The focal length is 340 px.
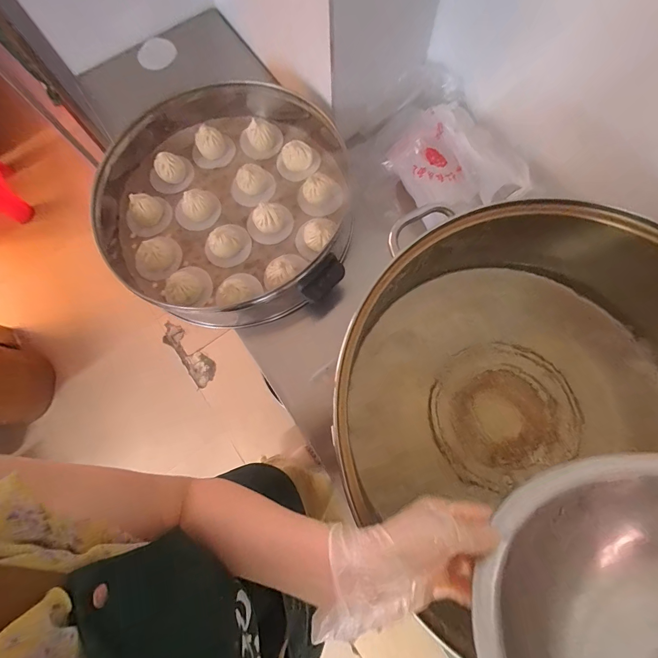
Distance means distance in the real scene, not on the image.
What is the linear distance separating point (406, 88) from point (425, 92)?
0.046 metres

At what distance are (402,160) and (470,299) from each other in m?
0.334

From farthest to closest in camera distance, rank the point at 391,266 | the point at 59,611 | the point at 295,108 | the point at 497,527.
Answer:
the point at 295,108
the point at 391,266
the point at 497,527
the point at 59,611

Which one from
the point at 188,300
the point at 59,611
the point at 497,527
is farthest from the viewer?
the point at 188,300

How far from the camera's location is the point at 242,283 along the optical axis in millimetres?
654

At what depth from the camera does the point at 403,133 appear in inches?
26.53

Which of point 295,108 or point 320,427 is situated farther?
point 295,108

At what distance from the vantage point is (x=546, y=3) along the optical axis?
597 millimetres

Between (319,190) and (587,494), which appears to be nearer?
(587,494)

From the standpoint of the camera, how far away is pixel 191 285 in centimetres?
67.0

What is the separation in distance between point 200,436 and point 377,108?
128.1 cm

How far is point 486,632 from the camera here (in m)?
0.231

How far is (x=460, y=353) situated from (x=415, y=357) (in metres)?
0.072

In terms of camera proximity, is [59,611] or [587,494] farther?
[587,494]

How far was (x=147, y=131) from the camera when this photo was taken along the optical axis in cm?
76.8

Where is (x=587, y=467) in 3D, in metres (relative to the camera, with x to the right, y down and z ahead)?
(0.242, 0.130, 0.319)

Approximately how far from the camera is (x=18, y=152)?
1.839 meters

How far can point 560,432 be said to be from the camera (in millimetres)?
505

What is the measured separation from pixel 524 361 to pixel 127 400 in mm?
1491

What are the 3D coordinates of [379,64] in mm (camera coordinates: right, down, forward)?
(100, -526, 677)

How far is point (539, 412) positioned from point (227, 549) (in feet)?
1.532

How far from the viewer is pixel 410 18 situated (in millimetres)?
632

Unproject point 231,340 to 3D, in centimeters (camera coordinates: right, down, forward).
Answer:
(-42.0, 5.0, 147.1)
